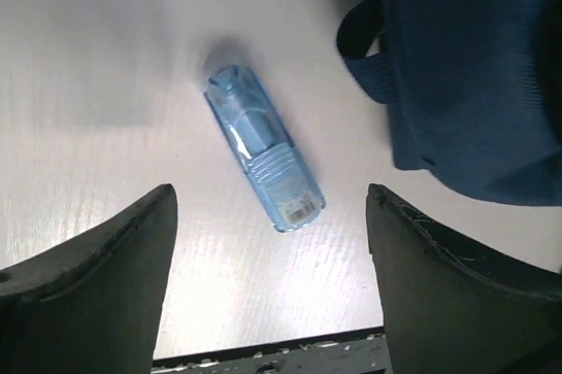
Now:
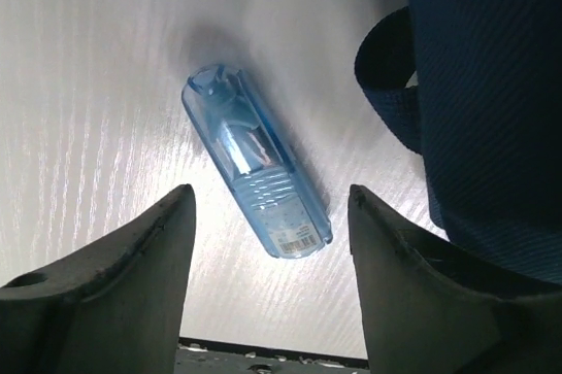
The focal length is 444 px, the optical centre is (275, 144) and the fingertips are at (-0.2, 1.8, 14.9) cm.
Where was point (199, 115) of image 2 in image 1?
[220, 108]
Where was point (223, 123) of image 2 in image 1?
[241, 111]
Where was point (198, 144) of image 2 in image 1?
[218, 133]
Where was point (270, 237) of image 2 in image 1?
[279, 210]
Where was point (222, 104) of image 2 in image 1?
[239, 96]
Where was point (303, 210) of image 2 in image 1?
[304, 179]
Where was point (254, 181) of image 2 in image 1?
[264, 159]
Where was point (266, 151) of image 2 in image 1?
[273, 131]
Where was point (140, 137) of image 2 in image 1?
[167, 135]
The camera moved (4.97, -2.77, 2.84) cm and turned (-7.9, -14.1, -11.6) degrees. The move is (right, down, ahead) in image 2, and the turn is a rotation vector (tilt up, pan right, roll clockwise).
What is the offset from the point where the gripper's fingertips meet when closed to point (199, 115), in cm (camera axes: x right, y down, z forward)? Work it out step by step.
Match in image 1: (220, 108)
Lens distortion: small
With the camera's turn undone = (220, 108) rotated by (7.9, 14.1, 11.6) degrees = (344, 46)
Disparity in x = 344 − 199 = 145 px
Pixels from centre = 344 − 275 = 69 px
Depth = (focal length × move right − pixels from centre × move ahead) ÷ disparity = (444 × 4.97 − 69 × 2.84) ÷ 145 = (2206.68 − 195.96) ÷ 145 = 2010.72 ÷ 145 = 13.9 cm
Right of the camera = (x − centre x) × depth ÷ focal length = (199 − 275) × 13.9 ÷ 444 = -2.4 cm
Down from the camera = (y − centre y) × depth ÷ focal length = (115 − 144) × 13.9 ÷ 444 = -0.9 cm
Offset = (right, down, depth) − fingertips = (-2.4, -0.9, 13.9) − (-0.2, 1.8, 14.9) = (-2.2, -2.7, -1.0) cm
Between the fingers? no
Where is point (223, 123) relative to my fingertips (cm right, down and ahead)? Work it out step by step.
Match in image 1: (241, 111)
Lens distortion: small
With the camera's turn undone = (241, 111) rotated by (7.9, 14.1, 11.6) degrees = (365, 53)
Disparity in x = 365 − 223 = 142 px
Pixels from centre = 365 − 275 = 90 px
Depth = (focal length × move right − pixels from centre × move ahead) ÷ disparity = (444 × 4.97 − 90 × 2.84) ÷ 142 = (2206.68 − 255.6) ÷ 142 = 1951.08 ÷ 142 = 13.7 cm
Right of the camera = (x − centre x) × depth ÷ focal length = (223 − 275) × 13.7 ÷ 444 = -1.6 cm
Down from the camera = (y − centre y) × depth ÷ focal length = (123 − 144) × 13.7 ÷ 444 = -0.6 cm
Offset = (right, down, depth) − fingertips = (-1.6, -0.6, 13.7) − (-0.2, 1.8, 14.9) = (-1.4, -2.4, -1.2) cm
Between the fingers? no
